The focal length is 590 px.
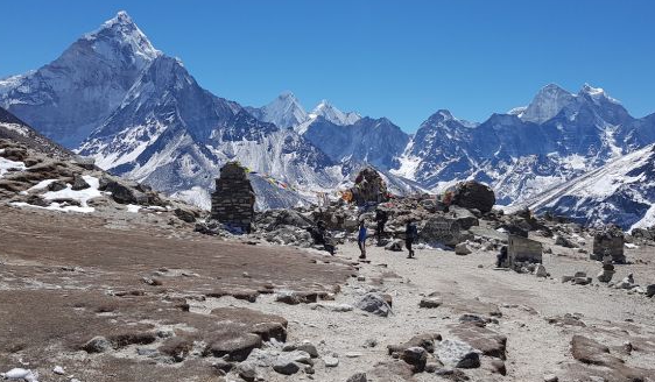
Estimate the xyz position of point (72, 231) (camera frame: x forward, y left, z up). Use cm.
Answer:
(2390, 1004, -160)

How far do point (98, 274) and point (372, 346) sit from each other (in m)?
7.36

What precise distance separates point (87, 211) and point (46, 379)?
27.0 meters

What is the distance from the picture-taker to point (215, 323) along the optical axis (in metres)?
10.9

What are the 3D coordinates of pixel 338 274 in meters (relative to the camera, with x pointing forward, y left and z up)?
(20.46, -0.39, -2.90)

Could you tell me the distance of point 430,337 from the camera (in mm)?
11244

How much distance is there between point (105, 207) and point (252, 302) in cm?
2305

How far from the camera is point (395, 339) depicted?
1173 centimetres

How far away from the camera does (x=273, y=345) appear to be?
10402 millimetres

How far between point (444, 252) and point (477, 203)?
23405mm

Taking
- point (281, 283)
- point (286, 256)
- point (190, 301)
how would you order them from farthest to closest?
point (286, 256) > point (281, 283) > point (190, 301)

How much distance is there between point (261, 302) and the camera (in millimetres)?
14279

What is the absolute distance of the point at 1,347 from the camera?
833 centimetres

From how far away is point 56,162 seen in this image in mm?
41674

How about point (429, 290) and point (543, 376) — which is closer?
point (543, 376)

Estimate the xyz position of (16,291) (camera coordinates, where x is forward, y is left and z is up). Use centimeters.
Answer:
(1136, 581, -190)

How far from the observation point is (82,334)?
9.22m

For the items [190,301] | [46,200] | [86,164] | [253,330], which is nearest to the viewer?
[253,330]

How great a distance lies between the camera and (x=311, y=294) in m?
15.3

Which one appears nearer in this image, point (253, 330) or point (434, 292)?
point (253, 330)

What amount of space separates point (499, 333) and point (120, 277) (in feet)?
29.5

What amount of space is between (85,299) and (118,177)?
110ft

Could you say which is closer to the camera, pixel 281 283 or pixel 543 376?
pixel 543 376
